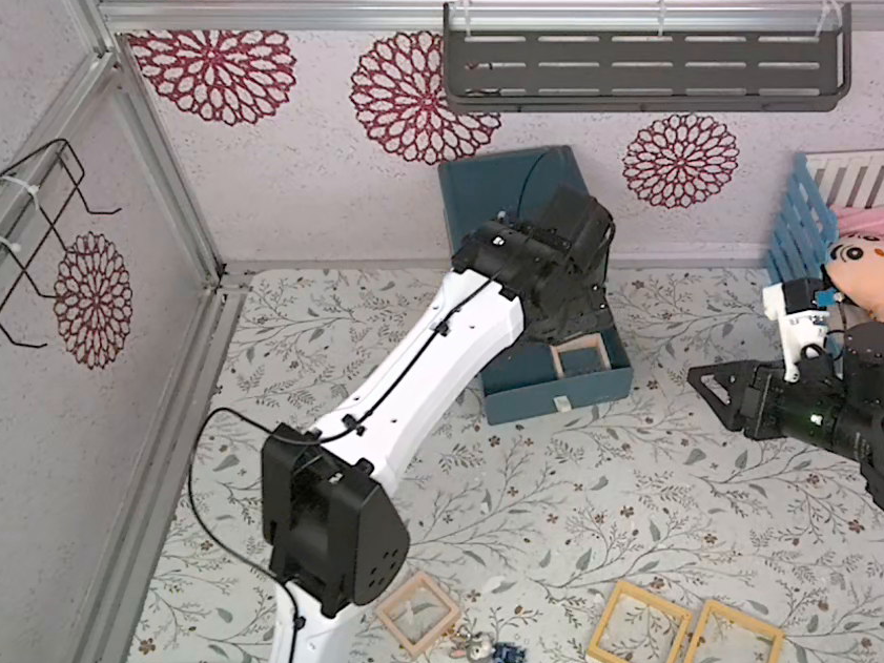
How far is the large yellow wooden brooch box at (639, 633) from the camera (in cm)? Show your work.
Actual size ~ 9.7 cm
Endpoints: (598, 614), (680, 652)
Size in pixels = sqrt((680 - 598)**2 + (652 - 614)**2) = 90 px
Focal length ~ 780 px
Depth = focal length * actual size / size in pixels = 780 * 9.7 / 90 = 84.1 cm
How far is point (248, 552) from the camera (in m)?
0.94
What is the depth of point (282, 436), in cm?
53.5
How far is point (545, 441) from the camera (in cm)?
103.5
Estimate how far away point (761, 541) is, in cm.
94.3
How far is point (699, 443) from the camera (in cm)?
103.4
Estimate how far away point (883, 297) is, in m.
1.05
